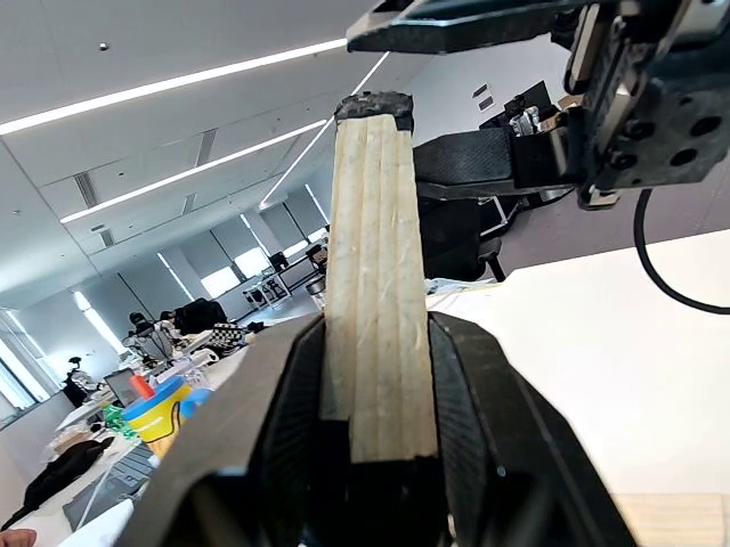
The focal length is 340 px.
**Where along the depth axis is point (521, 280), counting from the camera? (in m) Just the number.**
0.681

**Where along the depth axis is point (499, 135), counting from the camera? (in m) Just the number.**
0.163

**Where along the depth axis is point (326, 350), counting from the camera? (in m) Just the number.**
0.087

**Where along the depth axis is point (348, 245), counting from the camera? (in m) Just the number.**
0.099

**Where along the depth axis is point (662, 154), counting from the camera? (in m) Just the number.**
0.112

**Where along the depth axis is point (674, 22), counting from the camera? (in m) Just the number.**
0.087

